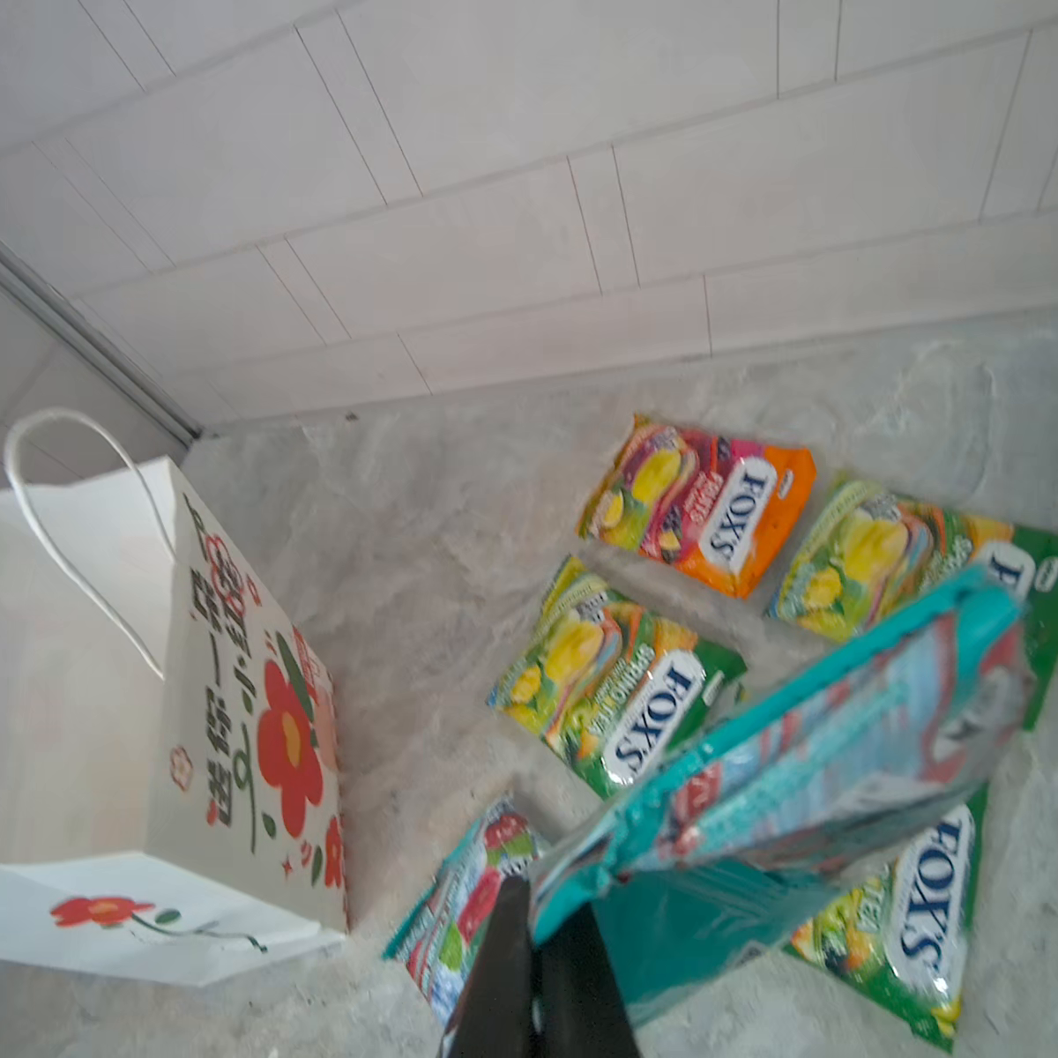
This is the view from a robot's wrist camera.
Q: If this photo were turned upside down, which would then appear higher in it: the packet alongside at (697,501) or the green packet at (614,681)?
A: The green packet
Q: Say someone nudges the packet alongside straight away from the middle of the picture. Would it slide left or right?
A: Right
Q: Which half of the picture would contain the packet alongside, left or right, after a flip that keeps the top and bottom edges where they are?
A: Left
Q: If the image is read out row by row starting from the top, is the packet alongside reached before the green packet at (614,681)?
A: Yes
